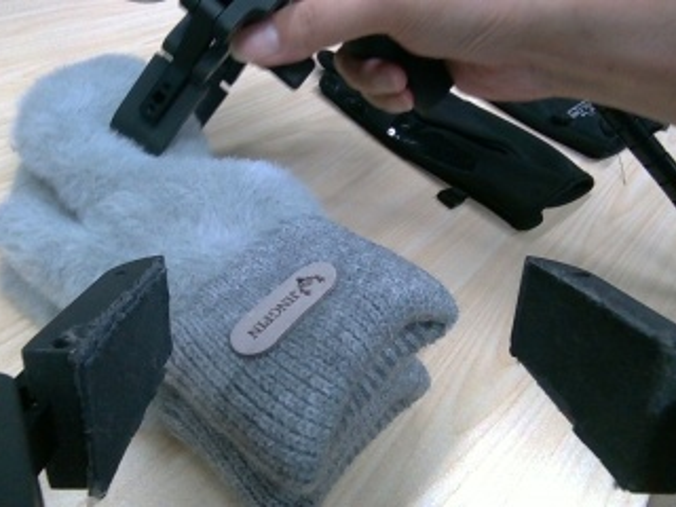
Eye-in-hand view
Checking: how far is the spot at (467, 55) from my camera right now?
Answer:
18.6 cm.
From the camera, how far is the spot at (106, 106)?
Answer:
20.3 cm.
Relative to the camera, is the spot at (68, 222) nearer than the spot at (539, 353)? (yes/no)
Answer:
No.
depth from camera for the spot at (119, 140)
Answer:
19.5 cm.
